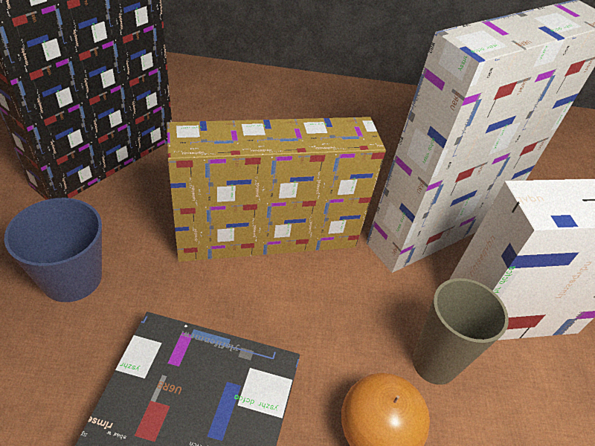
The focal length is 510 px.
How much extra depth does the cup at x=59, y=241 have over the box at x=538, y=256? Answer in millimeters. Roughly is fine. Answer in JSON. Answer: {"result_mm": 109}
Does the camera see the surface at x=281, y=132 at a greater distance than the surface at x=122, y=151? Answer in JSON. Answer: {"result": false}
camera to the surface at x=569, y=319 distance pls
Answer in millimeters. Roughly is fine. Answer in JSON. Answer: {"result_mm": 554}
Does the surface at x=294, y=373 lie beyond 1000 millimeters of the camera? Answer in JSON. Answer: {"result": false}
What depth would a depth sensor at the camera report for the surface at x=571, y=97? Answer in millimeters. Roughly is fine. Answer in JSON. Answer: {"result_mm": 545}
does the surface at x=175, y=175 sit further than 300 millimeters away from the lens
Answer in JSON. Answer: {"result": true}
dist the box at x=538, y=256 to the surface at x=281, y=132? Answer in millimeters. Roughly is fine. Answer in JSON. Answer: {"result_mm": 269}
Estimate the distance from the camera to the surface at x=409, y=328. Answer in millimeters. Roughly is fine. Answer in JSON. Answer: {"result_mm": 565}
